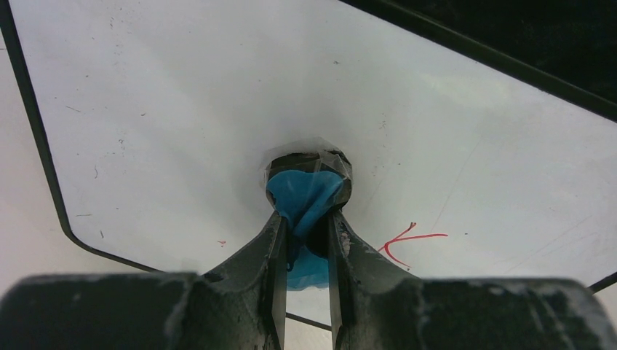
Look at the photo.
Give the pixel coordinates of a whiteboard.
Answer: column 182, row 102
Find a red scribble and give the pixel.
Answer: column 424, row 236
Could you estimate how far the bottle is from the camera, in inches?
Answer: bottle not visible
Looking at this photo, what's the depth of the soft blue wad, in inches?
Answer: 4.7 inches
